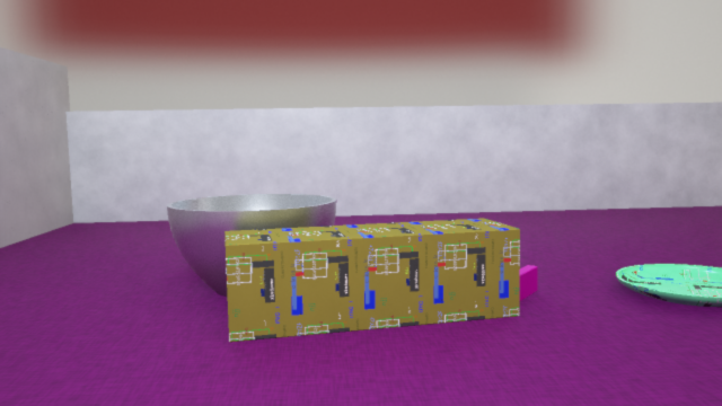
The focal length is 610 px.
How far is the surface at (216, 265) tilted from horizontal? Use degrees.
61 deg.
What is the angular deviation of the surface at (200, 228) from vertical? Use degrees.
9 deg.
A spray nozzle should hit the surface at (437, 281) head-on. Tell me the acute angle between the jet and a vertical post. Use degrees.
90 deg.
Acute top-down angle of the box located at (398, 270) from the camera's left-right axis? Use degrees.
13 deg.
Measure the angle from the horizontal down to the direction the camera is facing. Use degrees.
6 deg.
